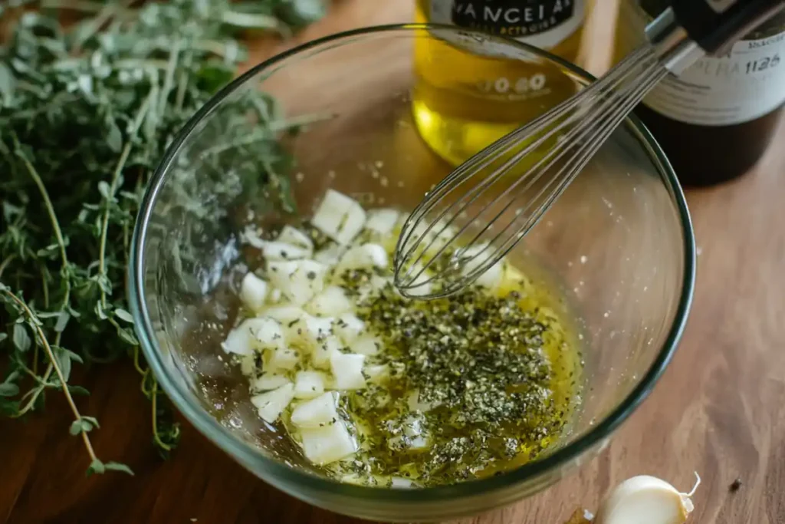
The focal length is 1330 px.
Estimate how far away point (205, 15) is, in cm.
56.7
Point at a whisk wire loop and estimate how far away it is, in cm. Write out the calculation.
Pixel: (521, 192)
Edges: (399, 287), (655, 56)
Apparent size = sqrt((655 - 399)**2 + (287 - 56)**2) = 345 px
True size ~ 12.0 cm
Depth = focal length * true size / apparent size = 1330 * 12.0 / 345 = 46.3 cm
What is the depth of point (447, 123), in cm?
52.1
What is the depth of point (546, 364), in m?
0.46
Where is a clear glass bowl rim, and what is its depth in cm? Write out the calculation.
Pixel: (367, 491)
Edges: (132, 287), (681, 330)
Apparent size = sqrt((681 - 132)**2 + (330 - 287)**2) = 551 px
True size ~ 16.4 cm
Depth = focal length * true size / apparent size = 1330 * 16.4 / 551 = 39.6 cm
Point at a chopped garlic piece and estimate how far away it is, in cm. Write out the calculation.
Pixel: (253, 336)
Edges: (221, 345), (280, 329)
Apparent size = sqrt((280 - 221)**2 + (345 - 329)**2) = 61 px
True size ~ 2.2 cm
Depth = focal length * true size / apparent size = 1330 * 2.2 / 61 = 48.0 cm
